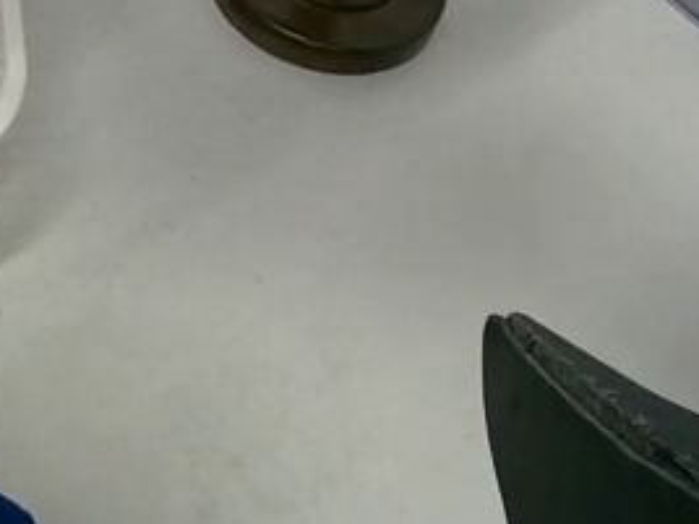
Question: How much distance separates the camera from the point at (329, 345)? [centimeters] No need to be exact. Write numbers in words.
Answer: fifty-two centimetres

Question: What's the range from the camera to the point at (431, 110)? [centimeters] No need to be exact. Write numbers in words.
Answer: sixty-three centimetres

Question: Quick one: depth of the point at (345, 142)? [centimeters] No need to be exact. Write numbers in words.
Answer: sixty centimetres

Question: Depth ordering question: the point at (462, 139) in front of the point at (136, 428) relative to the camera? Write 1 for yes and 0 for no.
Answer: 0

Question: For this image, determine the depth of the point at (697, 76). [centimeters] No need to be exact. Write numbers in words.
Answer: seventy-one centimetres

Question: The point at (697, 76) is how far from the point at (329, 345)? [centimeters] No need to be exact. Write numbers in words.
Answer: thirty-five centimetres

